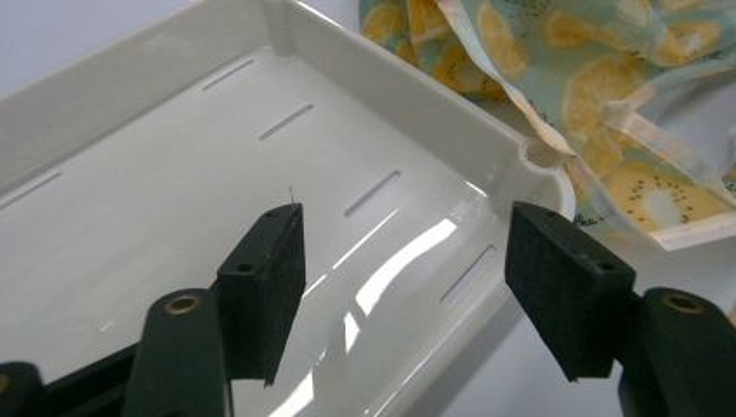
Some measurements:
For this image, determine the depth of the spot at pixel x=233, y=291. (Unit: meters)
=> Somewhere near 0.068 m.
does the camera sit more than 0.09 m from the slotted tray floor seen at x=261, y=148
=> yes
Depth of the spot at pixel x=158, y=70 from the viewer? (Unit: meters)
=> 0.199 m, roughly.
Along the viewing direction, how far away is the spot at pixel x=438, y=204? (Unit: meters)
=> It's about 0.170 m away.
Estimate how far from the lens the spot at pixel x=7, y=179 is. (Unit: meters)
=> Roughly 0.178 m.
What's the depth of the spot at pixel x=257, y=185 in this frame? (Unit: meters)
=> Roughly 0.179 m.
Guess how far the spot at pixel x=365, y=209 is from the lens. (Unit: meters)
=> The spot at pixel x=365, y=209 sits about 0.170 m away.
